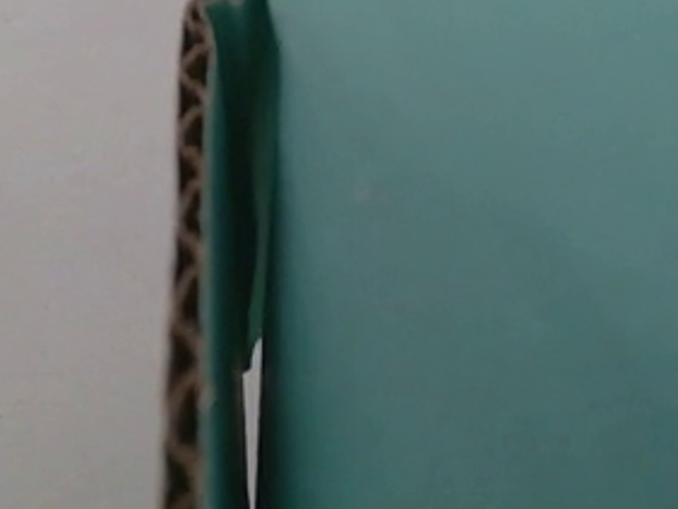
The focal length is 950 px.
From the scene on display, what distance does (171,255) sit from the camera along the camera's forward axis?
15.6cm

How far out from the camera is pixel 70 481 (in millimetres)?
140

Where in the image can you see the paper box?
[623, 337]

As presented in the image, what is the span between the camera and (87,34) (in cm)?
16.1

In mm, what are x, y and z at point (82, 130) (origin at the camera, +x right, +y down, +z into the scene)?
(-43, -21, 156)

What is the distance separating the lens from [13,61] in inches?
6.08

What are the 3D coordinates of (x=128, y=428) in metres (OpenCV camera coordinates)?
(-0.033, 0.027, 0.145)

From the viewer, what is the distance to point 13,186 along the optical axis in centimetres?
14.9

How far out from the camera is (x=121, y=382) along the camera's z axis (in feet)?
0.48

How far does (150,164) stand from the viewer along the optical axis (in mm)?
158

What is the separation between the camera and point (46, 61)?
0.16 metres
